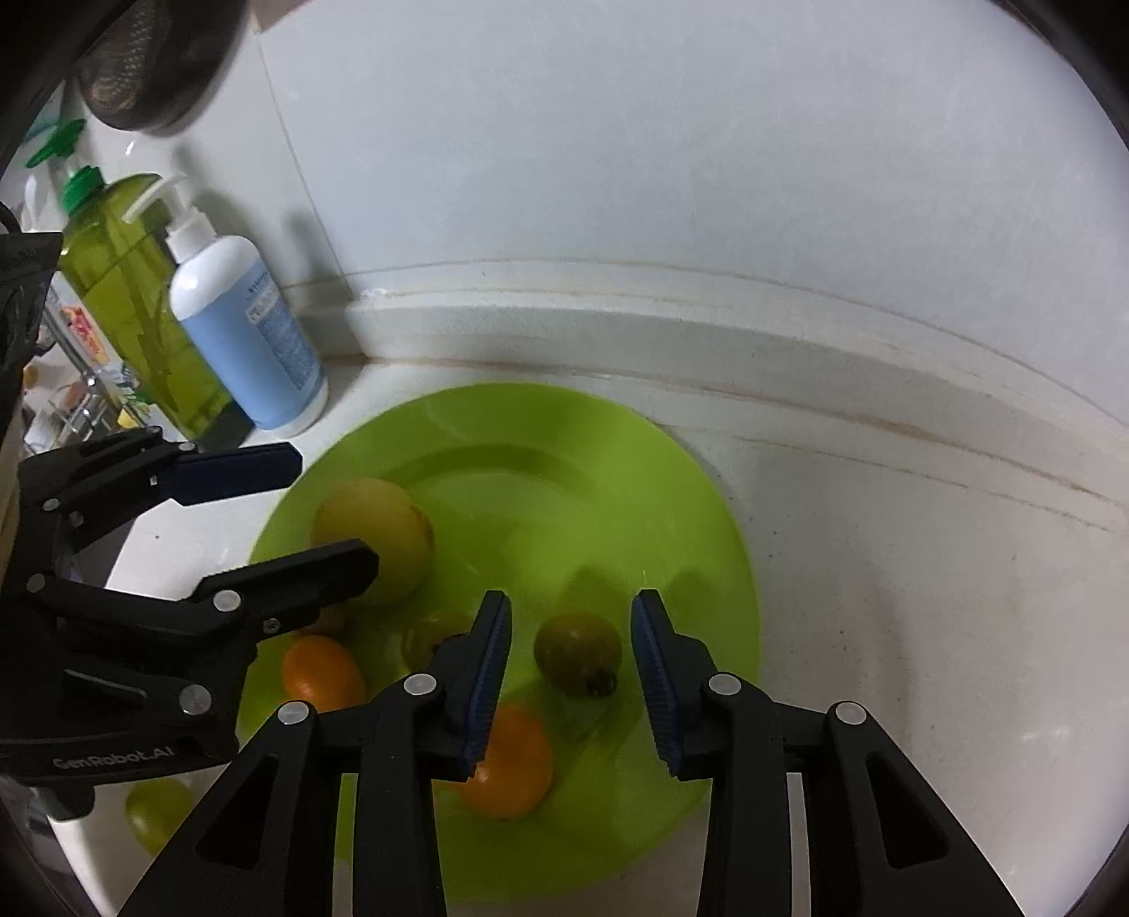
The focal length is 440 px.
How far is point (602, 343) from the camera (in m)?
0.216
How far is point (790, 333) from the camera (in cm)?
17.8
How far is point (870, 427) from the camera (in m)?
0.196
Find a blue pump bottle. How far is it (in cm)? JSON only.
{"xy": [248, 332], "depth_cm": 17.5}
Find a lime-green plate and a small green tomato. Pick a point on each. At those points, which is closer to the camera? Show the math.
Lime-green plate: at (678, 494), depth ≈ 16.5 cm
Small green tomato: at (577, 653), depth ≈ 12.7 cm
Compare the depths: 12.7 < 16.5
Closer to the camera: small green tomato
